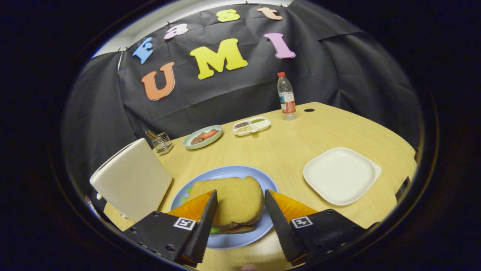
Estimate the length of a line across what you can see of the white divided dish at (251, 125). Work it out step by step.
True size: about 17.0 cm
Opposite edges: (233, 131), (269, 120)
Size in pixels = sqrt((269 - 233)^2 + (131 - 120)^2) = 38 px
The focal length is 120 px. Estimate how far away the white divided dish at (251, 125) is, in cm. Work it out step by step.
Depth = focal length * true size / size in pixels = 120 * 17.0 / 38 = 53.7 cm
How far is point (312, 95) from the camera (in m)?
0.78
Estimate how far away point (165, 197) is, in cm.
22.0
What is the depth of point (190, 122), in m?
0.81
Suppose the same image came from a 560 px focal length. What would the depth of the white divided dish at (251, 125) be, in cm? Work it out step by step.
Depth = focal length * true size / size in pixels = 560 * 17.0 / 38 = 250.5 cm
